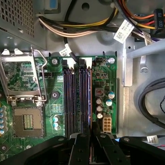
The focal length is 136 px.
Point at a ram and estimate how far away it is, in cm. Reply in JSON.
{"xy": [90, 99], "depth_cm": 15.9}
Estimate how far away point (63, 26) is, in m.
0.164
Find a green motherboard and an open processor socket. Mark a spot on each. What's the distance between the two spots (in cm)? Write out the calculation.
Green motherboard: pixel (106, 79), depth ≈ 17.5 cm
Open processor socket: pixel (27, 120), depth ≈ 18.3 cm
Difference across the image ≈ 11.9 cm
Depth difference = 18.3 - 17.5 = 0.8 cm
Total distance = √(difference across the image² + depth difference²) = √(11.9² + 0.8²) = 11.9 cm
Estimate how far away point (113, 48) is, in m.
0.180
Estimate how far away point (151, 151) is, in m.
0.085
